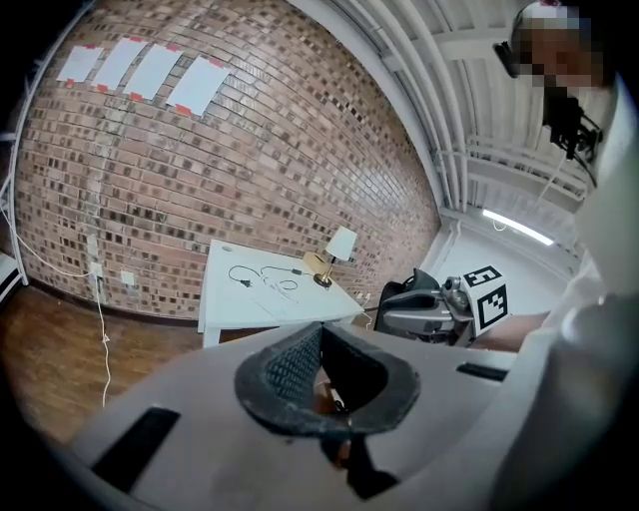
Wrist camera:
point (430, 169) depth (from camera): 1773 mm
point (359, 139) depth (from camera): 998 mm
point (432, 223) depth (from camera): 2705 mm
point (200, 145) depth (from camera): 529 mm
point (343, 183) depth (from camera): 1108 mm
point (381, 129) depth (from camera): 1059 mm
